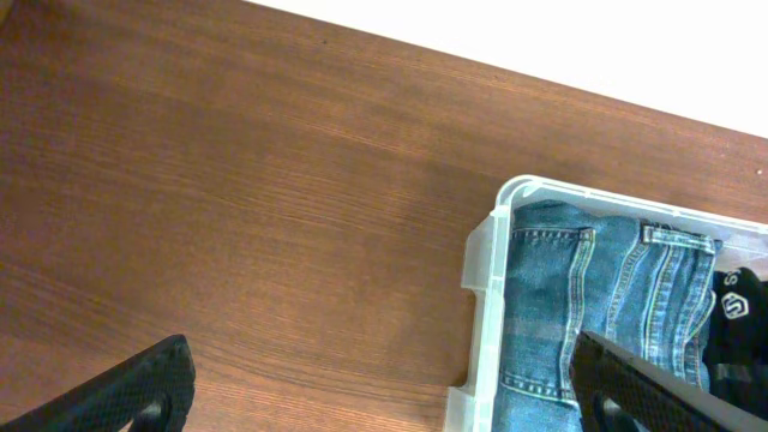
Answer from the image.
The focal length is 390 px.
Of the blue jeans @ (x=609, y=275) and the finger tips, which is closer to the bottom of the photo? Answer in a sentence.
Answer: The finger tips are closer to the bottom edge than the blue jeans @ (x=609, y=275).
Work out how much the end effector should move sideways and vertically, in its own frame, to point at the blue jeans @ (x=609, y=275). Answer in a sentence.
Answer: To line the gripper up with the blue jeans @ (x=609, y=275) in its own frame, it should move 189 millimetres to the right and 115 millimetres down.
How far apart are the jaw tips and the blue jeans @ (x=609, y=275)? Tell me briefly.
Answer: Approximately 298 millimetres.
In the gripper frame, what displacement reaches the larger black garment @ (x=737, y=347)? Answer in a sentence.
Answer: Go 311 millimetres to the right, 181 millimetres down and 186 millimetres forward.
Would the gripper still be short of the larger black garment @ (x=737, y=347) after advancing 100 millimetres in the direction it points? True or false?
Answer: True.
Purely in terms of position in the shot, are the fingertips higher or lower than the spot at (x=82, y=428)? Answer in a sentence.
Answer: The fingertips are higher in the shot.
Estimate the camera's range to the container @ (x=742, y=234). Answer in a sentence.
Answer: I'd say 334 millimetres.
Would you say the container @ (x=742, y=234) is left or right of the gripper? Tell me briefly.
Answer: Going by the photo, right.
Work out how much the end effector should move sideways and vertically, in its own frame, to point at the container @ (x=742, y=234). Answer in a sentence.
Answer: The alignment correction needed for the container @ (x=742, y=234) in the tool frame is 310 millimetres to the right and 88 millimetres down.
